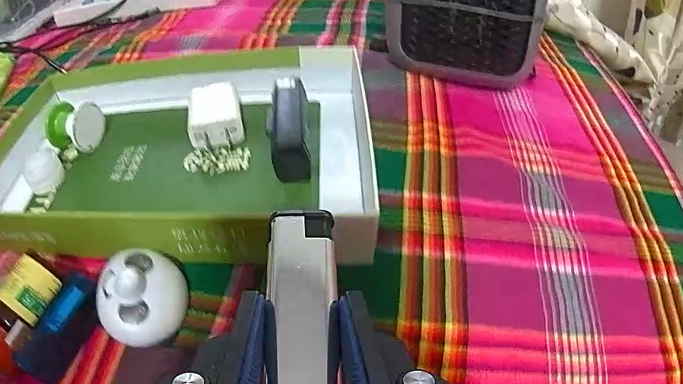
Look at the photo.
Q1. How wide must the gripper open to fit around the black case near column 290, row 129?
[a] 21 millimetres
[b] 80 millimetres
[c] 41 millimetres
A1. a

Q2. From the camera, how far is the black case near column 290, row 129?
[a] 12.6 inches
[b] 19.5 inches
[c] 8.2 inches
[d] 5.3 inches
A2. c

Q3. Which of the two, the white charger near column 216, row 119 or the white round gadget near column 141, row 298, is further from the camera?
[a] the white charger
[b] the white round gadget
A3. a

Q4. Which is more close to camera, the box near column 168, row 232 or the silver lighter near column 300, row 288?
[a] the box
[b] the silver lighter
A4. b

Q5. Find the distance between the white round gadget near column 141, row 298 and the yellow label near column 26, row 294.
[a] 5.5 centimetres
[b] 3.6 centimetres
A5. a

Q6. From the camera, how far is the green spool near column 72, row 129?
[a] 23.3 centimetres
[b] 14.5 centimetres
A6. a

